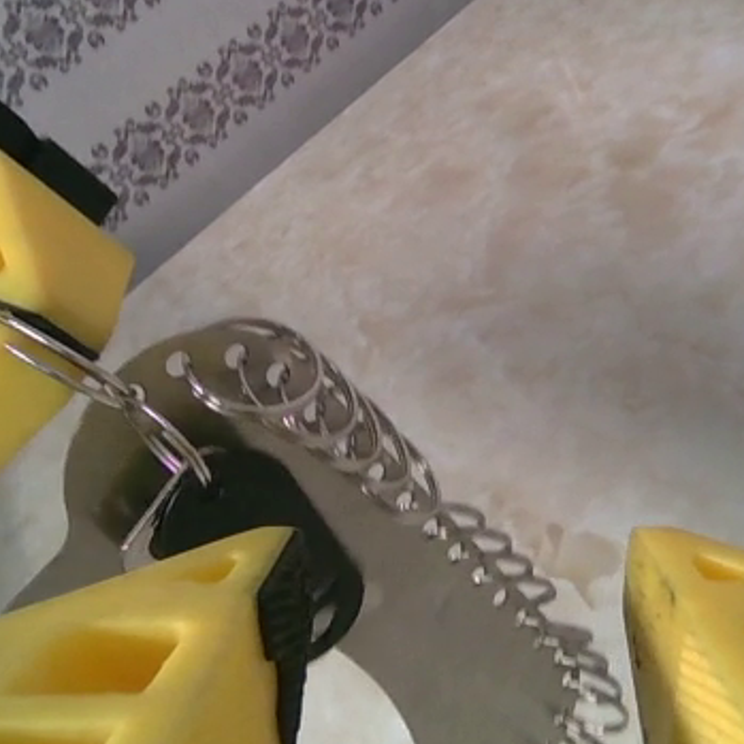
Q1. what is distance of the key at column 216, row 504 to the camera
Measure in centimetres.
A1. 13.6 centimetres

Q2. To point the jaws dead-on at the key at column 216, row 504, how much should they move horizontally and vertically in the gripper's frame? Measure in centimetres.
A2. left 4.0 centimetres; down 2.4 centimetres

